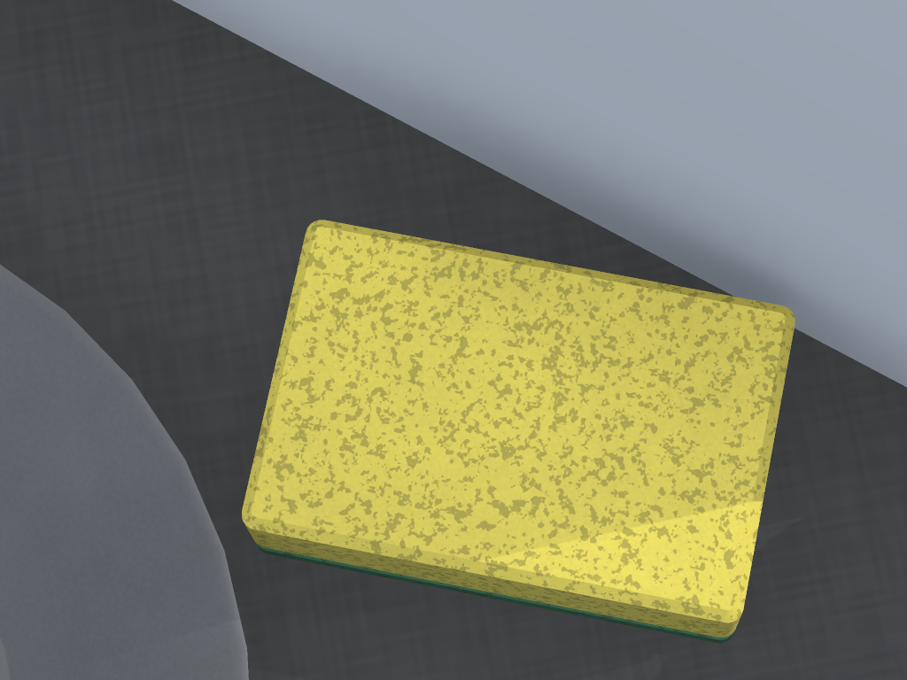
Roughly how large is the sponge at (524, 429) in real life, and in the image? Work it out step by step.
True size ≈ 9.3 cm
Edges: (272, 380), (766, 477)
Size in the image = √((766 − 272)² + (477 − 380)²) = 503 px
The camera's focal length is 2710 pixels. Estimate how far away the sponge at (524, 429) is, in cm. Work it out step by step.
Depth = focal length × true size / size in the image = 2710 × 9.3 / 503 = 50.1 cm
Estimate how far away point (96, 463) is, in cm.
51.4
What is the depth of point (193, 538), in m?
0.505
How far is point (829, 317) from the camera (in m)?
0.514
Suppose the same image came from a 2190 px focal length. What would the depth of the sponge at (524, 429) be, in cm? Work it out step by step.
Depth = focal length × true size / size in the image = 2190 × 9.3 / 503 = 40.5 cm
